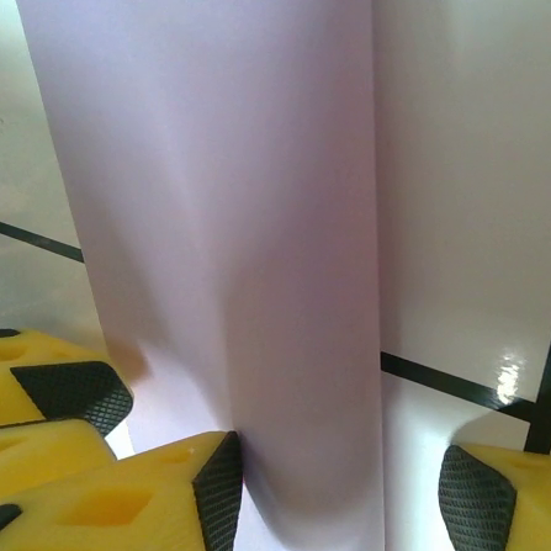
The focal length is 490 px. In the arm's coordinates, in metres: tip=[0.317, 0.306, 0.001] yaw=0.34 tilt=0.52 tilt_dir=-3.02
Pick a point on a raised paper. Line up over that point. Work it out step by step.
Raised paper: pixel (236, 218)
Where the gripper would land: (355, 453)
Gap right in the picture ≈ -0.017 m
Gap up in the picture ≈ 0.046 m
Picture right, in the arm's axes = (cos(yaw), sin(yaw)) = (cos(0.34), sin(0.34)) = (0.943, 0.333)
Picture up, in the arm's axes = (-sin(yaw), cos(yaw)) = (-0.333, 0.943)
Move = gap right × picture right + gap up × picture up = -0.017 × (0.943, 0.333) + 0.046 × (-0.333, 0.943) = (-0.031, 0.038) m
Goal = tip + move = (0.317, 0.306) + (-0.031, 0.038) = (0.286, 0.344) m
Distance to move = √((-0.031)² + 0.038²) = 0.049 m
Lined up before the move (within 0.02 m)? 0.049 ≥ 0.02, so no
